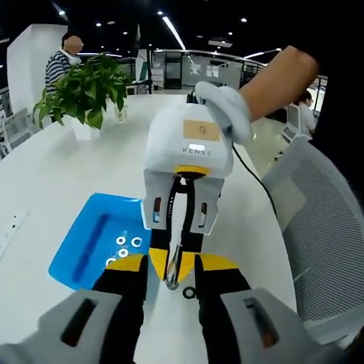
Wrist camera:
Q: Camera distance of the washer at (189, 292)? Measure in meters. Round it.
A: 0.19 m.
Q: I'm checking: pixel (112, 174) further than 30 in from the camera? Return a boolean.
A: False
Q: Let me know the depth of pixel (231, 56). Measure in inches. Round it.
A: 176 in.
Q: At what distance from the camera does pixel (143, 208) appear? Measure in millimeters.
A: 164 mm.
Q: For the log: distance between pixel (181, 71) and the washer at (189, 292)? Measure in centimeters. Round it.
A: 662 cm.
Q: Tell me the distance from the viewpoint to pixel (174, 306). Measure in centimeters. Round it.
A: 17 cm.
